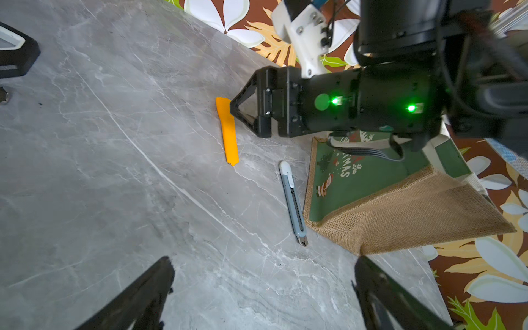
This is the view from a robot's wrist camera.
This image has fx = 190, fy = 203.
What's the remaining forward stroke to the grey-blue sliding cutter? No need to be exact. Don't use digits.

two hundred thirty-eight millimetres

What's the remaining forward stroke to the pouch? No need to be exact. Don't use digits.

one hundred eighty-eight millimetres

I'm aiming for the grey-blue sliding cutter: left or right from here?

right

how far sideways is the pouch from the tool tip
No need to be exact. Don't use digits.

one hundred fifty-six millimetres right

